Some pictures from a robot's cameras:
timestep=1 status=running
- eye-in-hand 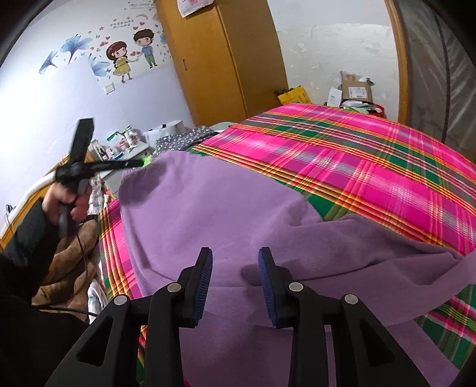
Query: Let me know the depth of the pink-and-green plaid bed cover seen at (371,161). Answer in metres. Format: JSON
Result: {"estimate_m": 0.252}
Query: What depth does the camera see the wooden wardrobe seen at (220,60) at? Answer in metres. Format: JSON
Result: {"estimate_m": 0.932}
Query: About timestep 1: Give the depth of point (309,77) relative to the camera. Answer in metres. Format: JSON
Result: {"estimate_m": 1.129}
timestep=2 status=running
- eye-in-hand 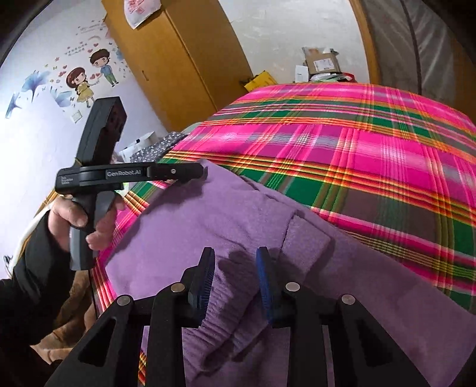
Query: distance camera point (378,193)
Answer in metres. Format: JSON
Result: {"estimate_m": 0.145}
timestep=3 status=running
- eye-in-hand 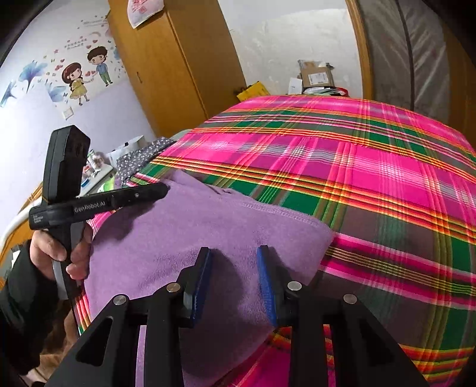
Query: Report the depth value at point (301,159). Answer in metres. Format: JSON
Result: {"estimate_m": 0.235}
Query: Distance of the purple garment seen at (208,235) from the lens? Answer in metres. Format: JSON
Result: {"estimate_m": 0.139}
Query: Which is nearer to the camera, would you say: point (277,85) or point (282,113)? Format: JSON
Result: {"estimate": "point (282,113)"}
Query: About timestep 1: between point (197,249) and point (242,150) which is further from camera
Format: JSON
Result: {"estimate": "point (242,150)"}
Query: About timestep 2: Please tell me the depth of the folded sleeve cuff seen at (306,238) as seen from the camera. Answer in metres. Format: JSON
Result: {"estimate_m": 0.117}
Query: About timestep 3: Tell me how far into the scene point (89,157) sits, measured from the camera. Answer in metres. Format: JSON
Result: {"estimate_m": 1.068}
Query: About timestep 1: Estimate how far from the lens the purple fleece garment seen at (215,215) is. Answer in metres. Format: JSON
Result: {"estimate_m": 0.224}
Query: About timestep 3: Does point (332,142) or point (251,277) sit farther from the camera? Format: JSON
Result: {"estimate": "point (332,142)"}
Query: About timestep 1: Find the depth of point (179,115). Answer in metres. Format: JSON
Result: {"estimate_m": 1.647}
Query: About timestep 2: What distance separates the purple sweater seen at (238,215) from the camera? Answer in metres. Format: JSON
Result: {"estimate_m": 0.159}
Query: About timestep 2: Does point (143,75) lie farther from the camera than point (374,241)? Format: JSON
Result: {"estimate": true}
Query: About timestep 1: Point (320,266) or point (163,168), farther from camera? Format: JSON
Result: {"estimate": "point (163,168)"}
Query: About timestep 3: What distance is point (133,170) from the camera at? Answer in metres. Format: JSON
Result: {"estimate_m": 0.498}
